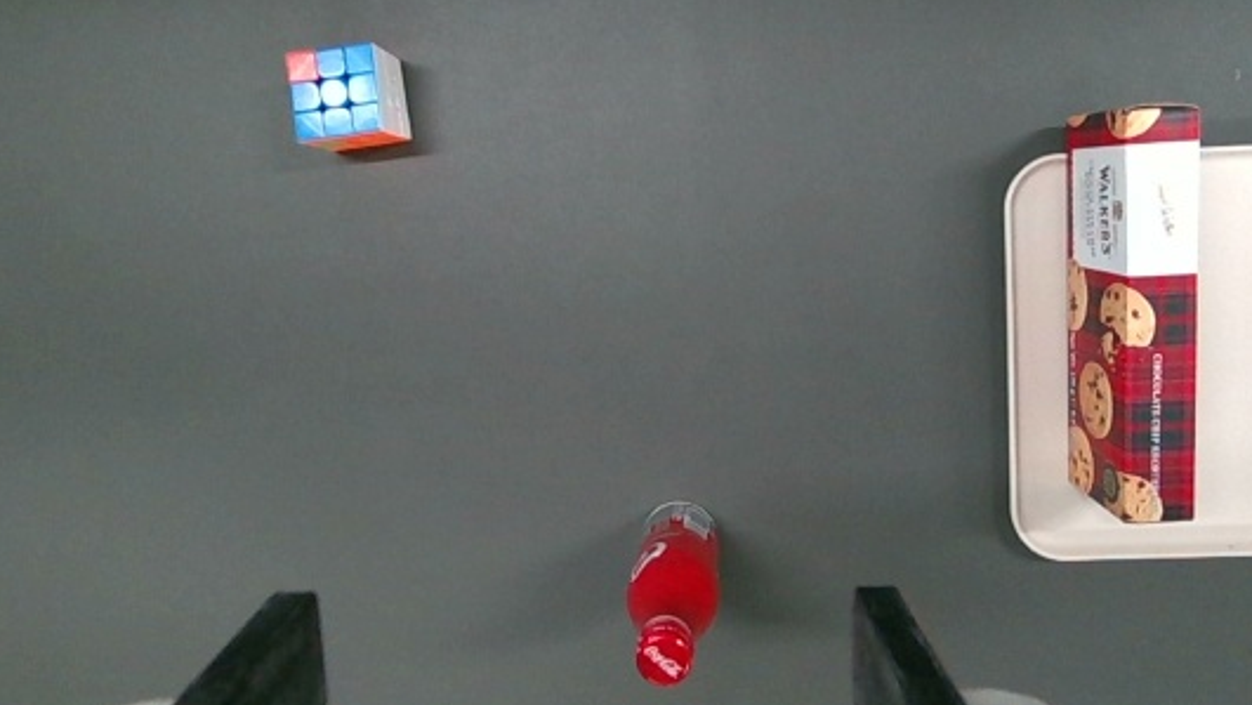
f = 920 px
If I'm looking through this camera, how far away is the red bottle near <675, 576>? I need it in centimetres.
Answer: 48.2 centimetres
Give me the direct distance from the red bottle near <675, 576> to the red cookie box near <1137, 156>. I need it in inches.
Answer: 13.3 inches
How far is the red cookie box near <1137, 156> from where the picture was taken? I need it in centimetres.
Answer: 49.5 centimetres
